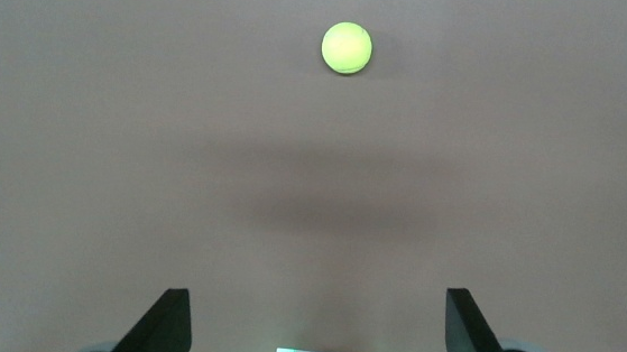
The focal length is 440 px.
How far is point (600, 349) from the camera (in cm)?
69.6
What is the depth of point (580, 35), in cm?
59.3
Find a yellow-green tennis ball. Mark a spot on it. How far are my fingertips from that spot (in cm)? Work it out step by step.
Where the fingertips would meet: at (319, 295), depth ≈ 16.4 cm
Yellow-green tennis ball: at (347, 47), depth ≈ 55.7 cm
Ahead = object depth - fingertip depth = 55.7 - 16.4 = 39.3 cm
Right of the fingertips ≈ 1.1 cm
Down from the fingertips ≈ -17.0 cm
Total distance = √(ahead² + right² + down²) = √(39.3² + 1.1² + (-17.0)²) = 42.8 cm
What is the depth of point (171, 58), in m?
0.610
